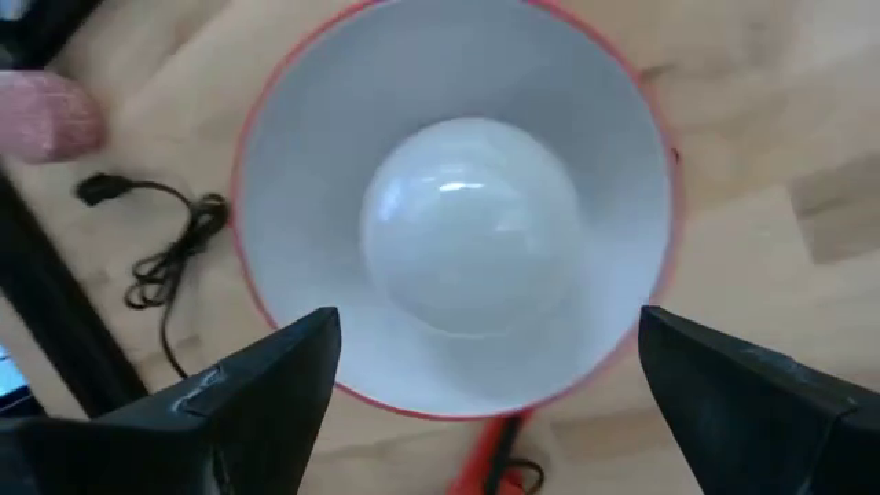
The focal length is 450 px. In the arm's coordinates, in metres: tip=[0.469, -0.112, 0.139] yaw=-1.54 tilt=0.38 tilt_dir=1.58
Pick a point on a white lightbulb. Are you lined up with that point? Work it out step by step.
White lightbulb: pixel (468, 226)
Going straight down, the gripper lands at: (497, 311)
Offset right in the image ≈ -0.008 m
Offset up in the image ≈ 0.022 m
Image right, in the arm's axes = (cos(yaw), sin(yaw)) = (cos(-1.54), sin(-1.54)) = (0.031, -1.000)
Image up, in the arm's axes = (-sin(yaw), cos(yaw)) = (1.000, 0.031)
Move = offset right × image right + offset up × image up = -0.008 × (0.031, -1.000) + 0.022 × (1.000, 0.031) = (0.022, 0.009) m
Goal = tip + move = (0.469, -0.112) + (0.022, 0.009) = (0.491, -0.103) m
Distance to move = √(0.022² + 0.009²) = 0.024 m
Lined up (within 0.02 m)? 0.024 ≥ 0.02, so no
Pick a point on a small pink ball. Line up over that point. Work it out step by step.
Small pink ball: pixel (50, 113)
Going straight down, the gripper lands at: (497, 311)
Offset right in the image ≈ -0.351 m
Offset up in the image ≈ 0.037 m
Image right, in the arm's axes = (cos(yaw), sin(yaw)) = (cos(-1.54), sin(-1.54)) = (0.031, -1.000)
Image up, in the arm's axes = (-sin(yaw), cos(yaw)) = (1.000, 0.031)
Move = offset right × image right + offset up × image up = -0.351 × (0.031, -1.000) + 0.037 × (1.000, 0.031) = (0.026, 0.352) m
Goal = tip + move = (0.469, -0.112) + (0.026, 0.352) = (0.495, 0.240) m
Distance to move = √(0.026² + 0.352²) = 0.353 m
Lined up to begin with (within 0.02 m)? 0.353 ≥ 0.02, so no
